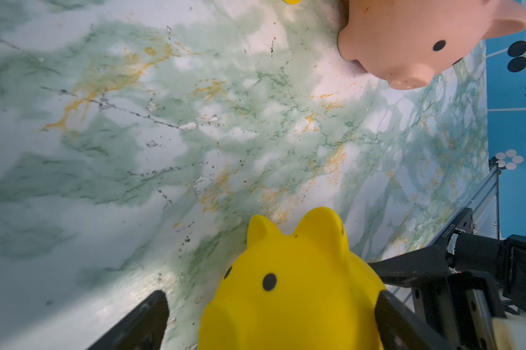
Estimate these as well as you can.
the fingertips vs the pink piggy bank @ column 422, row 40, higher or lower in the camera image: Lower.
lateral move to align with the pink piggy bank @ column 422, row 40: Right 11.0 cm.
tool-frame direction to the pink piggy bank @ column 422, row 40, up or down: Up.
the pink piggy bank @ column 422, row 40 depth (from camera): 15.3 cm.
